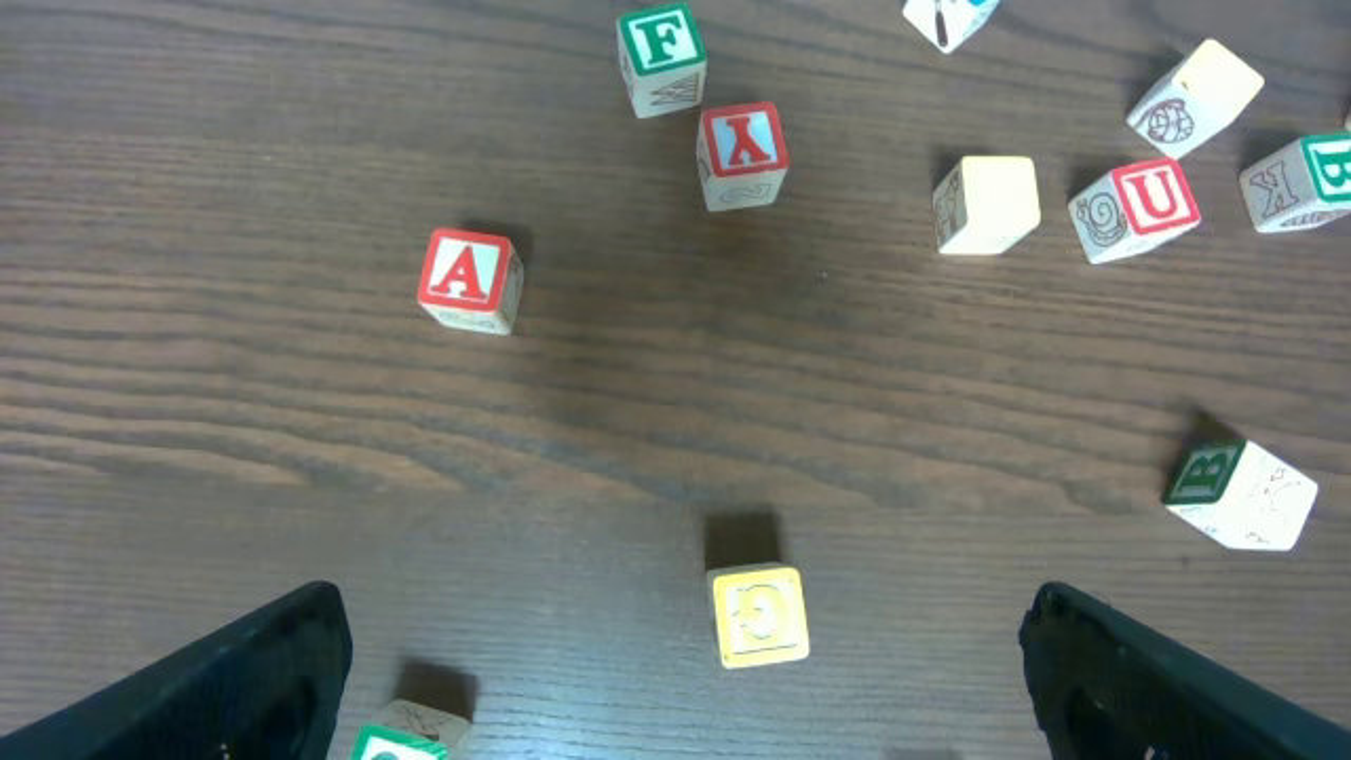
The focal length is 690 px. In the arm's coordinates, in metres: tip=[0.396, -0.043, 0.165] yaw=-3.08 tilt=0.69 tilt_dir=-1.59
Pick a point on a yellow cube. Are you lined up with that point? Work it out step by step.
Yellow cube: at (756, 590)
Going straight down, the gripper lands at: (645, 572)
Gap right in the image ≈ 0.037 m
Gap up in the image ≈ -0.004 m
Image right, in the arm's axes = (cos(yaw), sin(yaw)) = (cos(-3.08), sin(-3.08)) = (-0.998, -0.062)
Image up, in the arm's axes = (-sin(yaw), cos(yaw)) = (0.062, -0.998)
Move = gap right × image right + gap up × image up = 0.037 × (-0.998, -0.062) + (-0.004) × (0.062, -0.998) = (-0.037, 0.002) m
New position = tip + move = (0.396, -0.043) + (-0.037, 0.002) = (0.359, -0.041) m
Length of the move = √((-0.037)² + 0.002²) = 0.037 m
Lined up (within 0.02 m)? 0.037 ≥ 0.02, so no
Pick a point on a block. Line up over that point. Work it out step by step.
Block: at (1197, 98)
Going straight down, the gripper lands at: (645, 572)
Gap right in the image ≈ 0.223 m
Gap up in the image ≈ 0.193 m
Image right, in the arm's axes = (cos(yaw), sin(yaw)) = (cos(-3.08), sin(-3.08)) = (-0.998, -0.062)
Image up, in the arm's axes = (-sin(yaw), cos(yaw)) = (0.062, -0.998)
Move = gap right × image right + gap up × image up = 0.223 × (-0.998, -0.062) + 0.193 × (0.062, -0.998) = (-0.211, -0.206) m
New position = tip + move = (0.396, -0.043) + (-0.211, -0.206) = (0.185, -0.249) m
Length of the move = √((-0.211)² + (-0.206)²) = 0.295 m
Lined up to begin with (within 0.02 m)? 0.295 ≥ 0.02, so no
